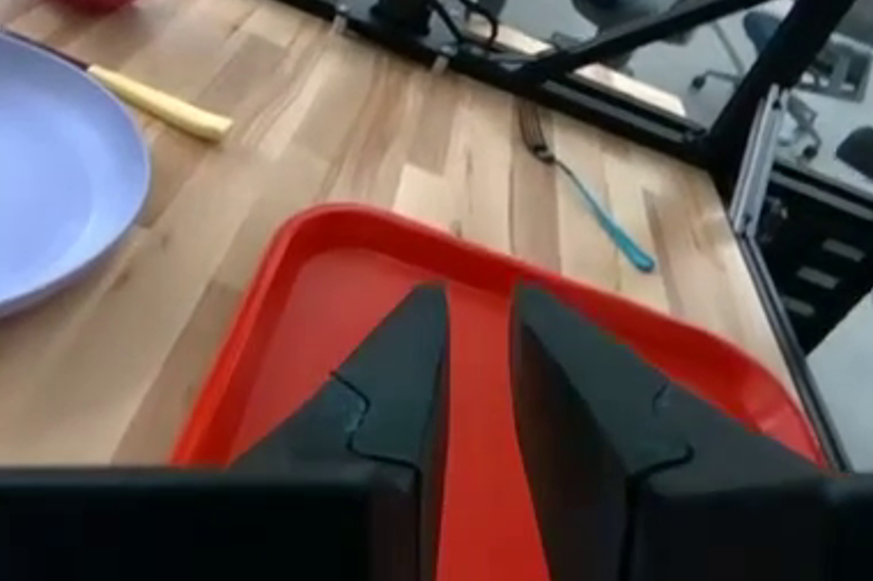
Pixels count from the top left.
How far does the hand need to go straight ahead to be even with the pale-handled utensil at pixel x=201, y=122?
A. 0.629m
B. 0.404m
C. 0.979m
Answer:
B. 0.404m
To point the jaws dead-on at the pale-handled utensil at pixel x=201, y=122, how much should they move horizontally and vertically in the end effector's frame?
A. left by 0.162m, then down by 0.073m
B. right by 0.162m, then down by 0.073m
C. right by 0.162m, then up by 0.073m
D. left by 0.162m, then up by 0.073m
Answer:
A. left by 0.162m, then down by 0.073m
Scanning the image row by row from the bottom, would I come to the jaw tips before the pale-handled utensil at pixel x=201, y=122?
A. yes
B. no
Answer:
A. yes
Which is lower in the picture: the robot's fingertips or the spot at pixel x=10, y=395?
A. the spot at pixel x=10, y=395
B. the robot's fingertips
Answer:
A. the spot at pixel x=10, y=395
